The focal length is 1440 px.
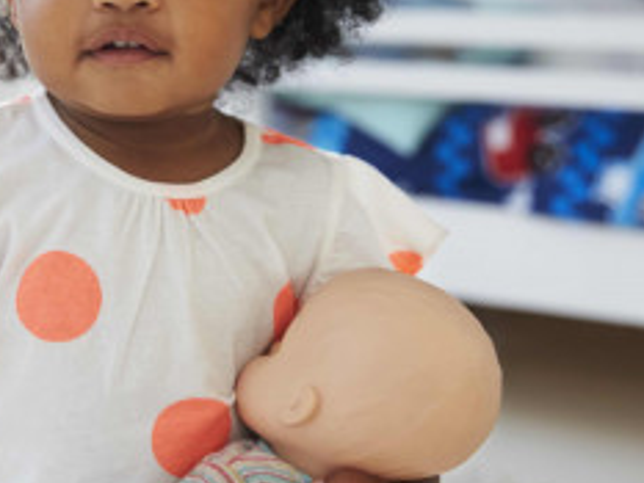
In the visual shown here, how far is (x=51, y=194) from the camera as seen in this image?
72cm

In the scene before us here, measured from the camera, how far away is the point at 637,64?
2.30m

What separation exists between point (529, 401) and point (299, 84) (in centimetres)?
56

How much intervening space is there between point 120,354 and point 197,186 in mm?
103

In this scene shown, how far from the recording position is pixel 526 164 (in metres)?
2.03

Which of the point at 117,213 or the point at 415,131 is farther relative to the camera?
the point at 415,131

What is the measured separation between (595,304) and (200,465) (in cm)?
133

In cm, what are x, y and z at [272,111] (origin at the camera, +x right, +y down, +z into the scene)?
(-8, -20, 223)

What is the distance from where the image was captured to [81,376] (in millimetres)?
697

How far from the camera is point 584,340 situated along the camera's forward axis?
103 inches

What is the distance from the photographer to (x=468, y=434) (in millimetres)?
722

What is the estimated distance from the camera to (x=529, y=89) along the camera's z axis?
199 cm

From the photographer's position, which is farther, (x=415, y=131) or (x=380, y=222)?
(x=415, y=131)

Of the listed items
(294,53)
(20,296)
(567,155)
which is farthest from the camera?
(567,155)

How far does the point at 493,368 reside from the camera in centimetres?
74

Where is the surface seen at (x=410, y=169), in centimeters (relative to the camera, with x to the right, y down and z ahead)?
(13, -11, 213)

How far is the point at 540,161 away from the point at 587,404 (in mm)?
373

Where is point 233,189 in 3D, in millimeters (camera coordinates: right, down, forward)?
(-47, -28, 765)

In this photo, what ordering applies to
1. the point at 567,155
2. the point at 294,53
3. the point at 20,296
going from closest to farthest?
1. the point at 20,296
2. the point at 294,53
3. the point at 567,155

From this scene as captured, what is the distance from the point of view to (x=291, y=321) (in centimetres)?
76

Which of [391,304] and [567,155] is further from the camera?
[567,155]

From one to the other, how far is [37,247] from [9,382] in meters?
0.07

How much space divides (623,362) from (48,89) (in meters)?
1.84
